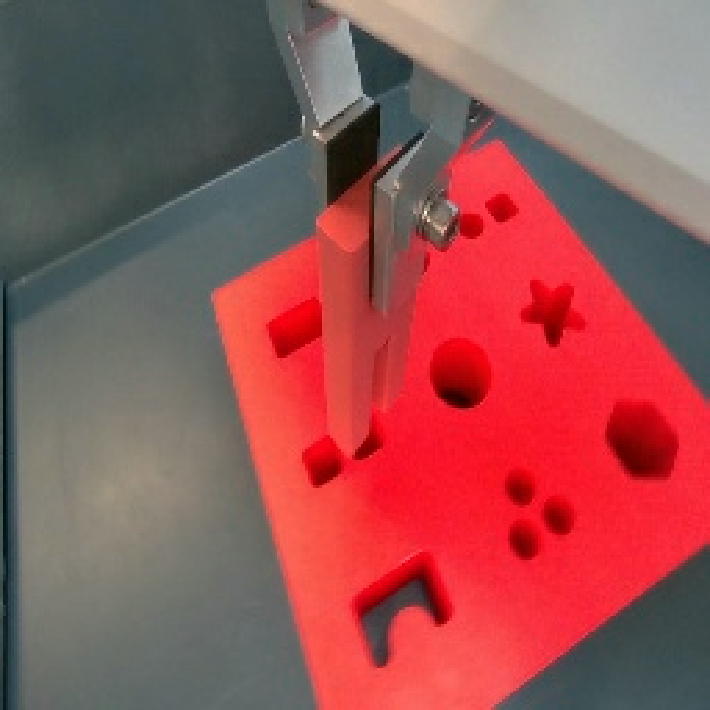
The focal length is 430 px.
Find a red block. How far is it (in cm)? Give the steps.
Pixel: (542, 461)
Opposite edges: (275, 539), (652, 339)
Size in pixels = √((652 − 275)² + (539 − 339)²) = 427 px
Actual size ≈ 22.5 cm
Distance = focal length × actual size ÷ size in pixels = 430 × 22.5 ÷ 427 = 22.7 cm
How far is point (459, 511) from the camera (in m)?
0.217
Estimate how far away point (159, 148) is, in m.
0.377
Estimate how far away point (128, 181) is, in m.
0.381
